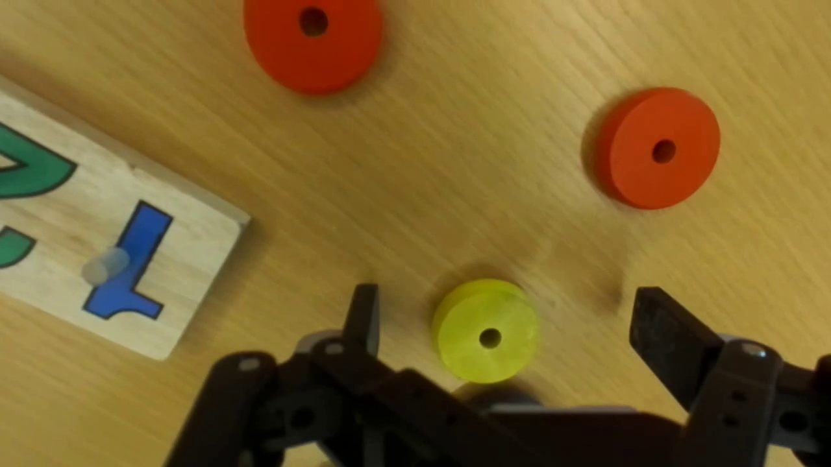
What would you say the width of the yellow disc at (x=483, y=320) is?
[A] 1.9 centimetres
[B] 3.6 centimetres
[B]
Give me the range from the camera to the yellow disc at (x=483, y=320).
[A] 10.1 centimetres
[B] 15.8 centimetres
[B]
